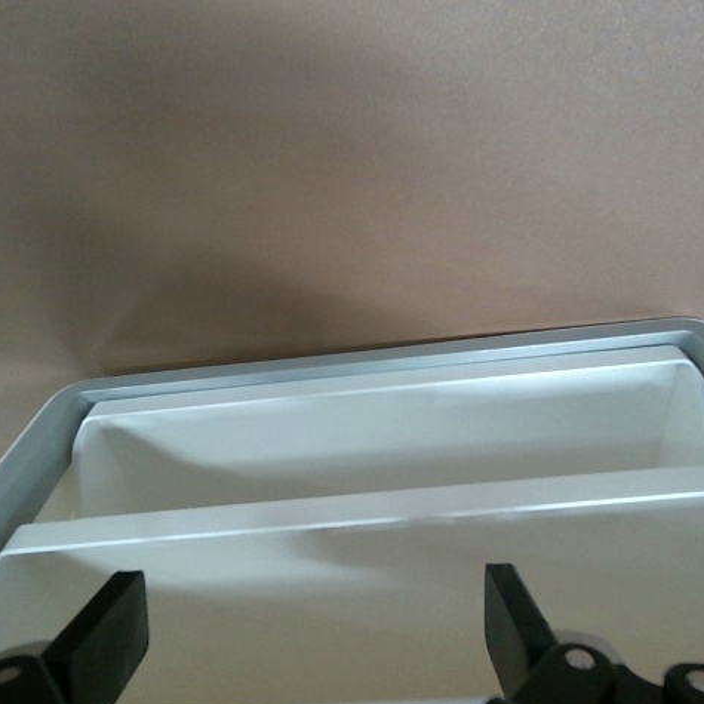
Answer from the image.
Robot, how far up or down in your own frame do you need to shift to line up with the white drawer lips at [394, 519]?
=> up by 1.5 cm
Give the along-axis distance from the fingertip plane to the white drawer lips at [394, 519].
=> around 0.9 cm
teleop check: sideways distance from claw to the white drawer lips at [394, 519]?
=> right by 2.2 cm
